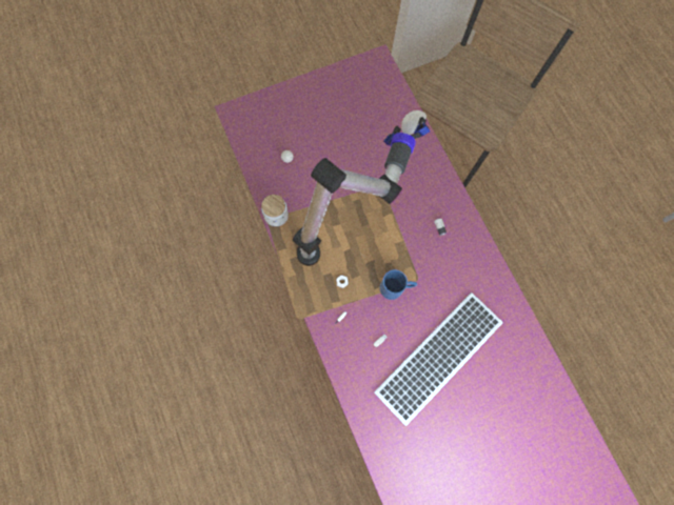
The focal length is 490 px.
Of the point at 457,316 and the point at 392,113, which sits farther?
the point at 392,113

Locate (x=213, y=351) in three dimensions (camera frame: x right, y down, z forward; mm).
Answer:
(-592, 476, 2321)

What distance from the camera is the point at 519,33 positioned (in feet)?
6.707

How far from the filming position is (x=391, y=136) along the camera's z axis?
4.824 feet

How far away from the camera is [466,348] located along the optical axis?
1.472 m

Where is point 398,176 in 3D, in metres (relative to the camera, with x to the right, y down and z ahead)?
(0.172, -0.213, 1.356)

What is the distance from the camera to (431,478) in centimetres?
138.3

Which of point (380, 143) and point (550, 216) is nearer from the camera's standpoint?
point (380, 143)

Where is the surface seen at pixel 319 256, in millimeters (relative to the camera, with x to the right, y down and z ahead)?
(-55, 12, 1524)

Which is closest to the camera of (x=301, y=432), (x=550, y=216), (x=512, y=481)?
(x=512, y=481)

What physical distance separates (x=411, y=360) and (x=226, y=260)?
129.2cm

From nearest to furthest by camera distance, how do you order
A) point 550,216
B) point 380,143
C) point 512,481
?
point 512,481
point 380,143
point 550,216

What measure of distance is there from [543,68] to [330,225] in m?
1.269

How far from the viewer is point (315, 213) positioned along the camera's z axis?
1.250 meters

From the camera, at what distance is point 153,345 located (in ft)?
7.624

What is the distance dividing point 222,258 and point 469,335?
1.396 m

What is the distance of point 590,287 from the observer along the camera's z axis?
96.37 inches

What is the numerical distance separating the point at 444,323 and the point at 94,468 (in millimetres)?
1740

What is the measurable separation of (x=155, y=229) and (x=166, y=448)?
1058 mm

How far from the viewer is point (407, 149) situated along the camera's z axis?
4.510 feet

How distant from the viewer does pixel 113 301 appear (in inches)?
93.64

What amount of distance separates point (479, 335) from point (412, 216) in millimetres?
434

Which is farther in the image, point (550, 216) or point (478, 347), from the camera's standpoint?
point (550, 216)
